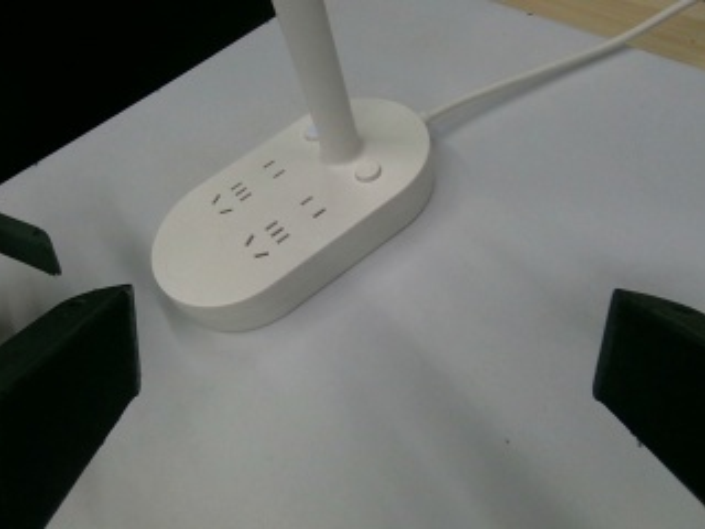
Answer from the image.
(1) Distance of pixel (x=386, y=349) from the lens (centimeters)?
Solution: 24.2 cm.
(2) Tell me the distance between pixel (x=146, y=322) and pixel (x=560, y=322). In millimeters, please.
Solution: 227 mm.
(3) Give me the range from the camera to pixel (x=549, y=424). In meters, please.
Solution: 0.207 m.
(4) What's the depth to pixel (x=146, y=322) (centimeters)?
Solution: 28.1 cm.
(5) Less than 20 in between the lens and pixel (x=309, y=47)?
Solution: Yes.
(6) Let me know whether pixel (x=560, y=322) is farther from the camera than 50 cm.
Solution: No.
